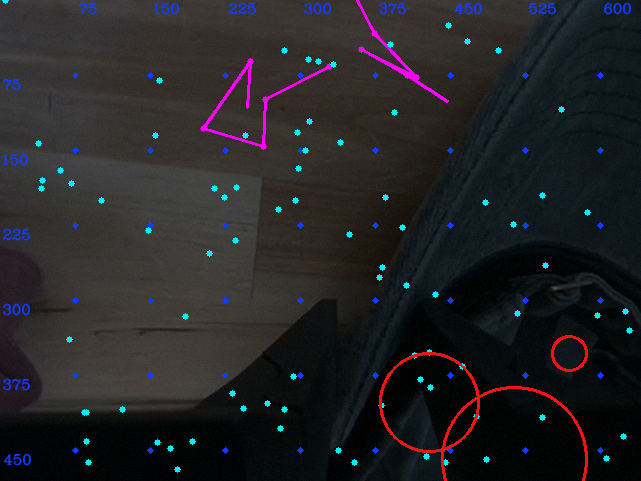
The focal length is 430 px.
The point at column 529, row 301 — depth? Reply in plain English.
Measured from the camera, the point at column 529, row 301 is 114 mm away.
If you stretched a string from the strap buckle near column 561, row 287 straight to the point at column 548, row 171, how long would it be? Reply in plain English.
As the crow flies, the strap buckle near column 561, row 287 to the point at column 548, row 171 is 31 mm.
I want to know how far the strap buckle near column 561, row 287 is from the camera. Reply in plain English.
From where the picture was taken, the strap buckle near column 561, row 287 is about 112 mm away.
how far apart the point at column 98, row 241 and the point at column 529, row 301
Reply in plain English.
The actual distance between the point at column 98, row 241 and the point at column 529, row 301 is close to 123 mm.
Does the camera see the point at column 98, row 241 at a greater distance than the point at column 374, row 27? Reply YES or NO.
YES
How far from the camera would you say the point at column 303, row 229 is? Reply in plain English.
In this image, the depth of the point at column 303, row 229 is roughly 132 mm.
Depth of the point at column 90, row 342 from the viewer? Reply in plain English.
In camera coordinates, the point at column 90, row 342 has a depth of 145 mm.
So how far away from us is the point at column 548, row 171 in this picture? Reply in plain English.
The camera's distance to the point at column 548, row 171 comes out to 111 mm.
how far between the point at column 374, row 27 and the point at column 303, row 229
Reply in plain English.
The distance separating the point at column 374, row 27 and the point at column 303, row 229 is roughly 59 mm.
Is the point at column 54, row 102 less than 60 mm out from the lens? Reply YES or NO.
NO
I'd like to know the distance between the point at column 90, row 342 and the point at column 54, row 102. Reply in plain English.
The distance of the point at column 90, row 342 from the point at column 54, row 102 is about 77 mm.
